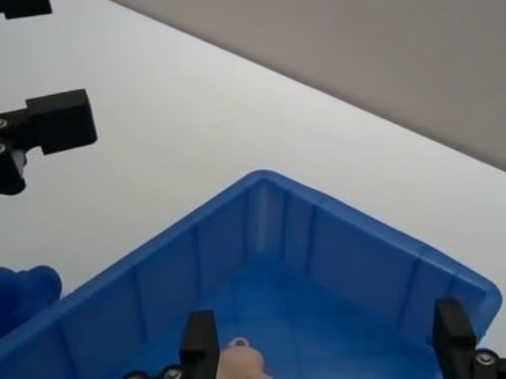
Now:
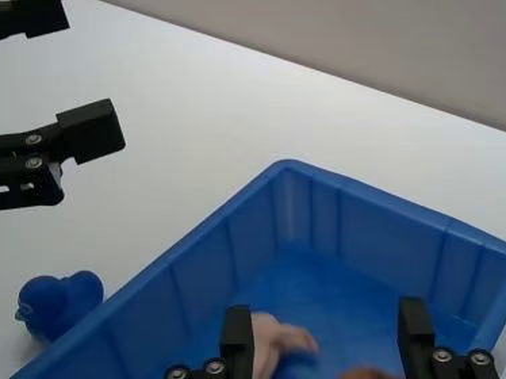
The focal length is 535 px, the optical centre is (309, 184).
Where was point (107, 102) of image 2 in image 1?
[82, 92]
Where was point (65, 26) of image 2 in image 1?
[47, 11]
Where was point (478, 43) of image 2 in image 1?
[465, 74]
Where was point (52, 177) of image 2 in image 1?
[14, 166]
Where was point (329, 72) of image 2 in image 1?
[315, 87]
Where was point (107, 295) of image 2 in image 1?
[65, 293]
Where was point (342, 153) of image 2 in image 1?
[321, 169]
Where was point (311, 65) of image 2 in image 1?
[298, 79]
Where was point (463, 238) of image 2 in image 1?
[435, 266]
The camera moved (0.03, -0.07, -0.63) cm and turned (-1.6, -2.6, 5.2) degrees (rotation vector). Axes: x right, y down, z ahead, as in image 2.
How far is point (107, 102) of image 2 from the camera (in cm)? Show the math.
Same point in image 1: (82, 92)
Lens distortion: small
With the camera's turn undone = (82, 92) rotated by (1.6, 2.6, -5.2) degrees = (101, 98)
Disparity in x = 101 - 107 = -6 px, too small to triangulate
Depth by eye ≈ 18.2 cm
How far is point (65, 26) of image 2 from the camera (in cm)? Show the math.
Same point in image 1: (47, 11)
Lens distortion: small
With the camera's turn undone = (47, 11) rotated by (1.6, 2.6, -5.2) degrees = (59, 21)
Disparity in x = 59 - 65 = -6 px, too small to triangulate
Depth by eye ≈ 22.9 cm
